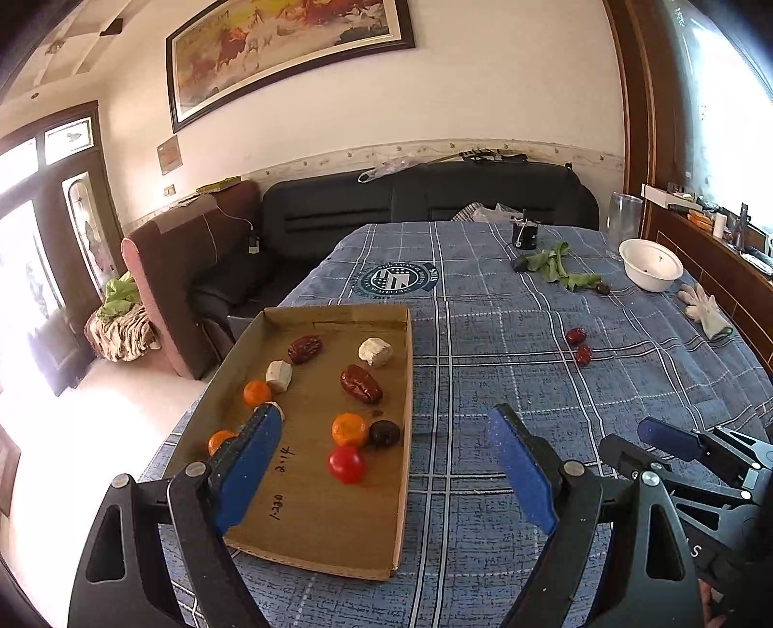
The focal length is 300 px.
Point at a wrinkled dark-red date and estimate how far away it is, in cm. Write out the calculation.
Position in the image: (358, 382)
Edge pixels: (343, 370), (379, 400)
Apparent size = √((379 − 343)² + (400 − 370)²) = 47 px
Actual size ≈ 4.7 cm
Depth = focal length × actual size ÷ apparent size = 300 × 4.7 ÷ 47 = 30.0 cm
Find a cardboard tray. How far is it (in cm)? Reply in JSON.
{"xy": [328, 526], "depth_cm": 18.8}
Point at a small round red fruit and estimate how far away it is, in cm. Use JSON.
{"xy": [344, 463], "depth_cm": 21.3}
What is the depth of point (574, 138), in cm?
115.5
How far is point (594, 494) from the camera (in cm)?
5.4
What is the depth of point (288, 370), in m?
0.32
